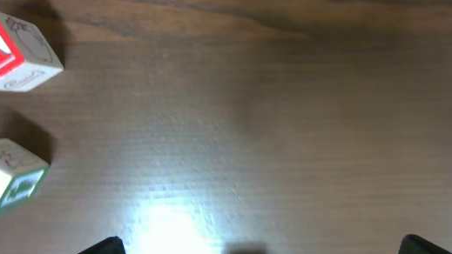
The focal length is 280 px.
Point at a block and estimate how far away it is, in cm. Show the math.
Location: (21, 63)
Edge pixels: (22, 20), (22, 90)
Size in pixels = 90 - 20 = 70 px
True size ≈ 3.8 cm
Depth = focal length · true size / size in pixels = 280 · 3.8 / 70 = 15.2 cm
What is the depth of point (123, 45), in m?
0.17
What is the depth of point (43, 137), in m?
0.18
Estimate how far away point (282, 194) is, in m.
0.19
